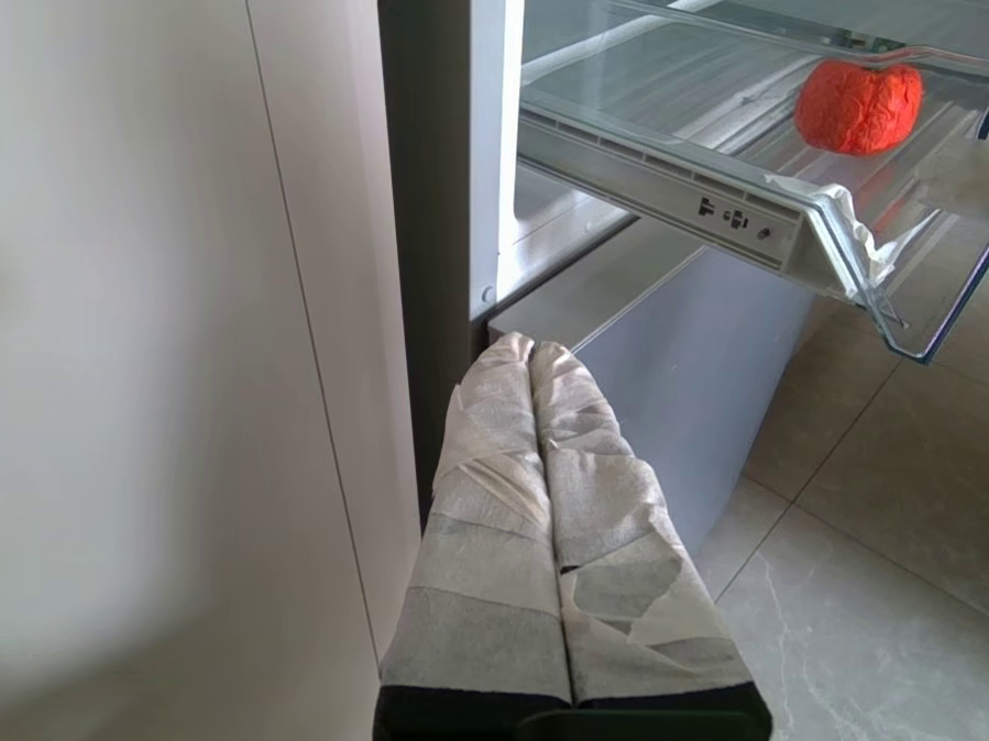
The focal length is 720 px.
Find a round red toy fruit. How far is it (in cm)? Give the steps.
Pixel: (858, 102)
Endpoints: (855, 154), (860, 66)
Size in pixels = √((860 - 855)² + (154 - 66)²) = 88 px
Actual size ≈ 5.3 cm
Distance from the camera = focal length × actual size / size in pixels = 720 × 5.3 / 88 = 43.4 cm
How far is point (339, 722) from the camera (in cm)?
63.3
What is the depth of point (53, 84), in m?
0.222
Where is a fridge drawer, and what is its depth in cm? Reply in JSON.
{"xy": [658, 84], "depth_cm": 55.0}
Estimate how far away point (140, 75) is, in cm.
24.0
